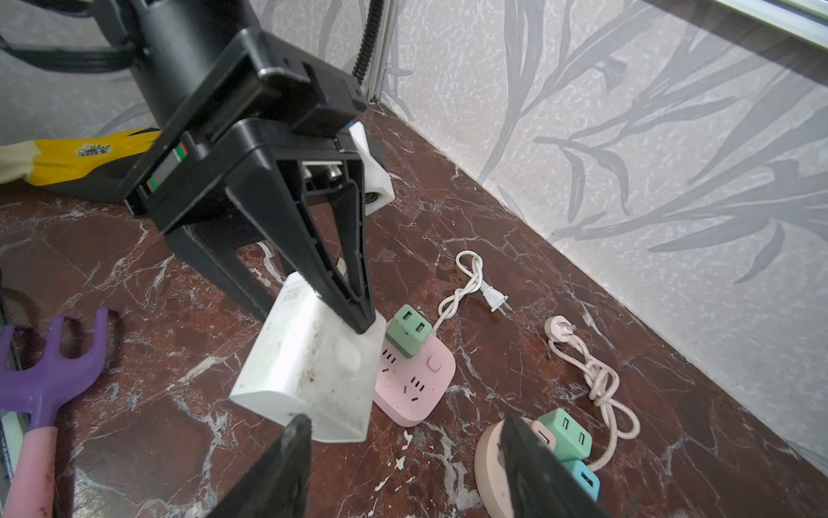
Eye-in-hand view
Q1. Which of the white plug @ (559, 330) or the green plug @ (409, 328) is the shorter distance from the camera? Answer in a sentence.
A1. For the white plug @ (559, 330) versus the green plug @ (409, 328), closer to the camera is the green plug.

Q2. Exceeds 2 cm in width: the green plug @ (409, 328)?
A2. Yes.

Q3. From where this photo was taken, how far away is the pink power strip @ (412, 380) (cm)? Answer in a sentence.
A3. The distance from the camera to the pink power strip @ (412, 380) comes out to 32.6 cm.

